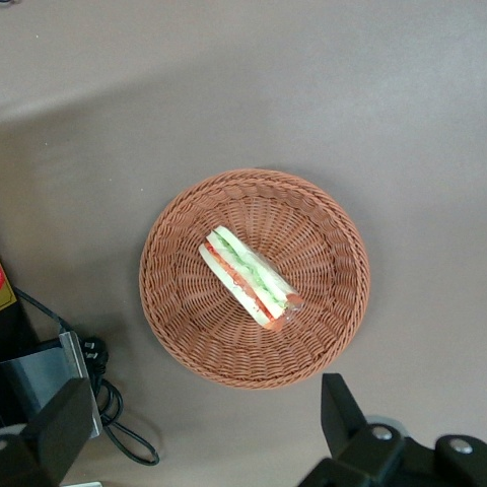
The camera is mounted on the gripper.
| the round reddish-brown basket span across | 11.5 inches. |
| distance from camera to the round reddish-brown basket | 20.3 inches. |
